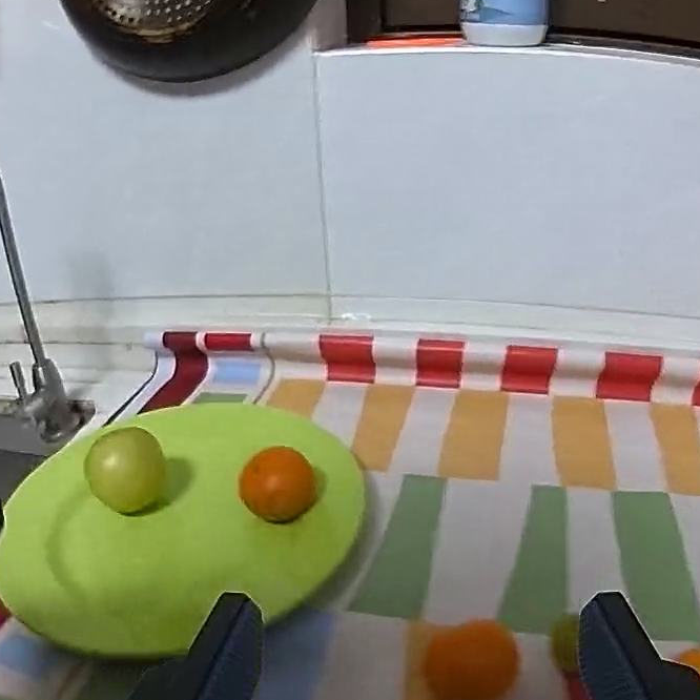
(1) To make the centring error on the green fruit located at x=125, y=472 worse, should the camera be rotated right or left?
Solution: right
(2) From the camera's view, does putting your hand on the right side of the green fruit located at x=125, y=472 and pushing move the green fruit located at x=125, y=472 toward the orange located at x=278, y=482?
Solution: no
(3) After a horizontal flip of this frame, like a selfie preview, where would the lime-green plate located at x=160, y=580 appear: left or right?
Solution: right
